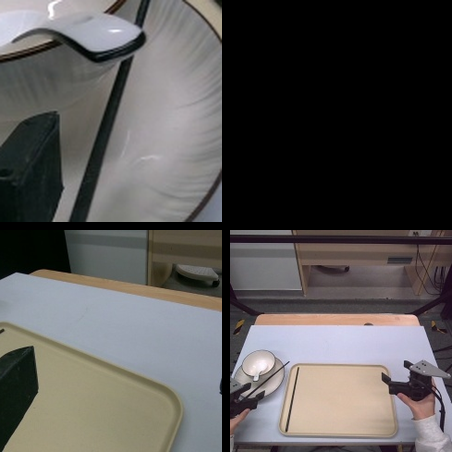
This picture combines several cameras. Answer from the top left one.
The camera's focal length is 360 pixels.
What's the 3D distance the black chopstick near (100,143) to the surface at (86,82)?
~4.0 cm

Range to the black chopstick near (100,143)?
~17.0 cm

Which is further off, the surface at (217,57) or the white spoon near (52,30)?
The surface at (217,57)

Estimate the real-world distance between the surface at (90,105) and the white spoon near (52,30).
~8.1 cm

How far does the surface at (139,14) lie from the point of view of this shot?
~20.0 cm

